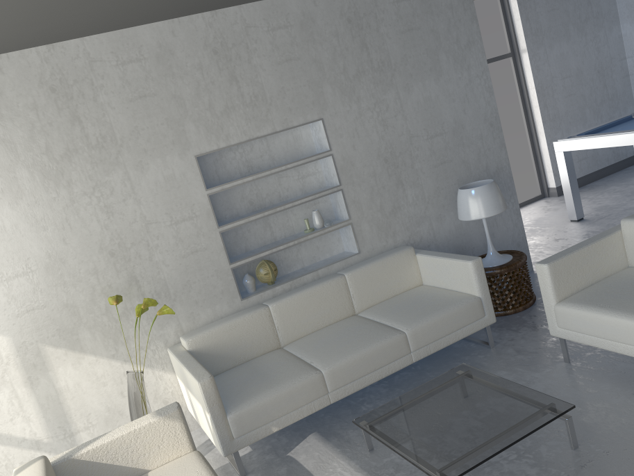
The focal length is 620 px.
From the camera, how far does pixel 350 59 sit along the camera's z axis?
429 centimetres

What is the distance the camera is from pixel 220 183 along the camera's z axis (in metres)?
4.17

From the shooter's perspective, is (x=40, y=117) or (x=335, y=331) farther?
(x=335, y=331)

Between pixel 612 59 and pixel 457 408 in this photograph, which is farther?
pixel 612 59

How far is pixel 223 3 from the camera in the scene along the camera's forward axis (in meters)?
3.75

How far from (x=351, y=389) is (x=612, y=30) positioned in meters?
6.32

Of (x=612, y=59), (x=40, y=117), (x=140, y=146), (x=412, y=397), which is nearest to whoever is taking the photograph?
(x=412, y=397)

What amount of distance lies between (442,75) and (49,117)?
2755mm

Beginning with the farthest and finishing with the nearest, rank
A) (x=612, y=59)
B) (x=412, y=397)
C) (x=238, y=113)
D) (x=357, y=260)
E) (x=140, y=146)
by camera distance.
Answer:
(x=612, y=59) → (x=357, y=260) → (x=238, y=113) → (x=140, y=146) → (x=412, y=397)

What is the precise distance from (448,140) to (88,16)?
2.68 meters

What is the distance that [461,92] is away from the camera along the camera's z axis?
470 cm

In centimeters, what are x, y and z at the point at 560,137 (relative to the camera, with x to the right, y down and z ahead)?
(289, -119, 732)

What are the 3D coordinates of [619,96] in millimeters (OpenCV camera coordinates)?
(3760, -1759, 7694)

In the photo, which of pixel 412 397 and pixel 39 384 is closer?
pixel 412 397

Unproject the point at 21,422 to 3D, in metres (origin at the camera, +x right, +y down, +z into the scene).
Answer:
(-1.71, 1.07, 3.53)

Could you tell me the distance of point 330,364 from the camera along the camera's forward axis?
3437mm

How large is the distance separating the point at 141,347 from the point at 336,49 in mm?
2360

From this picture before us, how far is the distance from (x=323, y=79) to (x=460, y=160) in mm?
1267

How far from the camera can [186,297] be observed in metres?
3.90

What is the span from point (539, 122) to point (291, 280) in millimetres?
4432

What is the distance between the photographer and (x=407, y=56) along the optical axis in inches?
177

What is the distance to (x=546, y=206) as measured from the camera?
23.1ft

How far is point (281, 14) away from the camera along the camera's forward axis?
4060 mm
